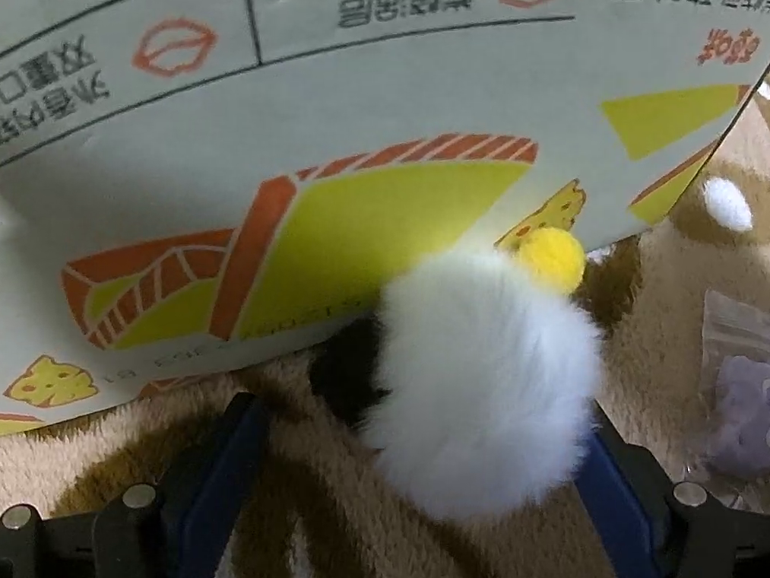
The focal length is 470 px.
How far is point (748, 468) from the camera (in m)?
0.108
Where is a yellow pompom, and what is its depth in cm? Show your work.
Location: (554, 255)
Opposite edges: (526, 234), (581, 278)
Span in pixels = √((581 − 526)² + (278 − 234)²) = 70 px
Physical span ≈ 1.5 cm
Depth = focal length × physical span / span in pixels = 470 × 1.5 / 70 = 10.1 cm
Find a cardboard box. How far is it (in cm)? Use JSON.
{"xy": [140, 138], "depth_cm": 4.4}
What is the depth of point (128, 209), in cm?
5.2
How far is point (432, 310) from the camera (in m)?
0.085
